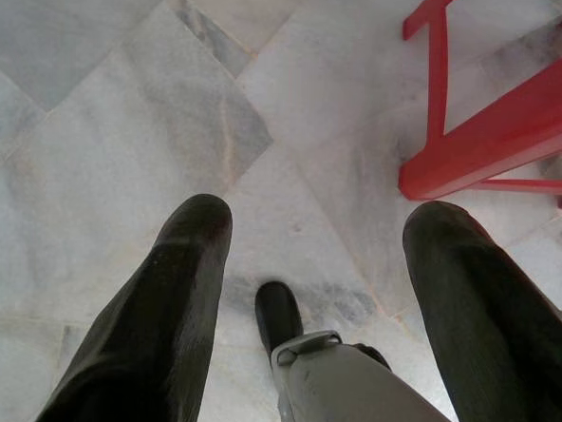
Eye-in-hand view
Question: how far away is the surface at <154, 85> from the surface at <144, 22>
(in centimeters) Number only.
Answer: 12.1

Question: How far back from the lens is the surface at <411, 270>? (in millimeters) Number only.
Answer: 104

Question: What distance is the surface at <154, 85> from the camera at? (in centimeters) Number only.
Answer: 70.2

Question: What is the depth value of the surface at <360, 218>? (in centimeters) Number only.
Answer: 67.9

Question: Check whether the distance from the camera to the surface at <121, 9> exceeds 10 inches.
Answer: yes

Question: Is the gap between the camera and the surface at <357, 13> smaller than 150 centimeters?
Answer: yes

